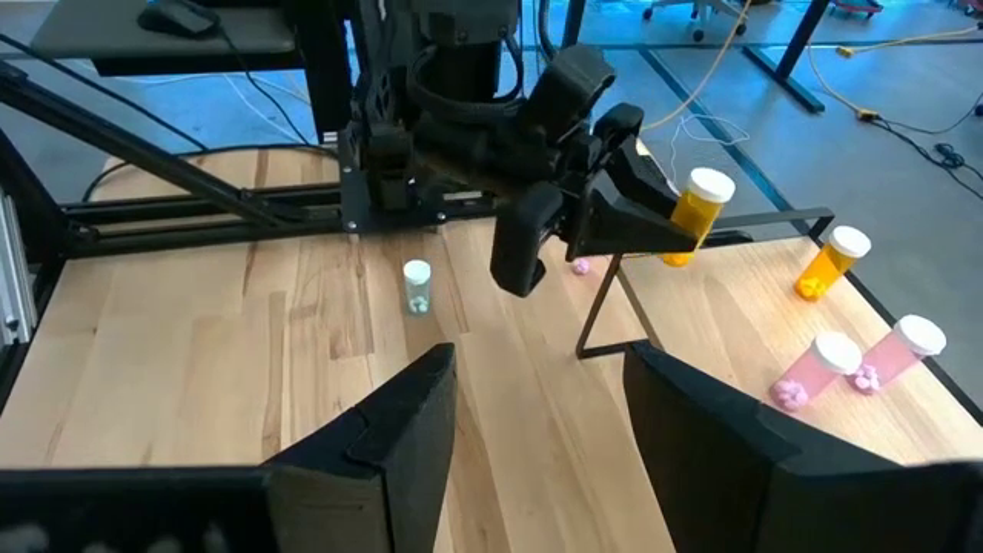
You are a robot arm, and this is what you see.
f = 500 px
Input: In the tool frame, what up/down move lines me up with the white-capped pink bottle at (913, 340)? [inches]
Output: Move 4 inches down.
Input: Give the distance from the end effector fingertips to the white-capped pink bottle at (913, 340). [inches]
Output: The gap is 12 inches.
